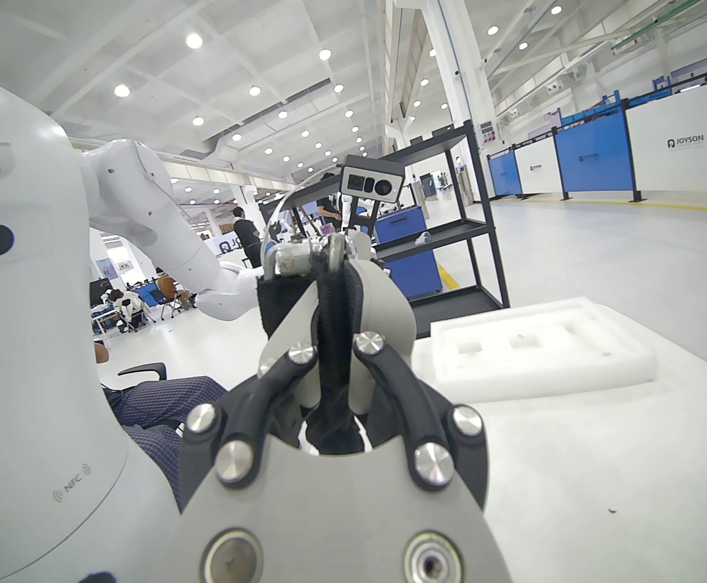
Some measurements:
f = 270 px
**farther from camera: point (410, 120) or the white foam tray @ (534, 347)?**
point (410, 120)

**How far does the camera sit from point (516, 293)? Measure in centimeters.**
190.0 centimeters

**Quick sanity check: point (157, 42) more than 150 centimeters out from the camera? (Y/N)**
Y

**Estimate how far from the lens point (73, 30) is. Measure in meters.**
2.626 meters

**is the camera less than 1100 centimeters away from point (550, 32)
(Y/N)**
Y

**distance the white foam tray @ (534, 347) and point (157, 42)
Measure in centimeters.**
533.0 centimeters

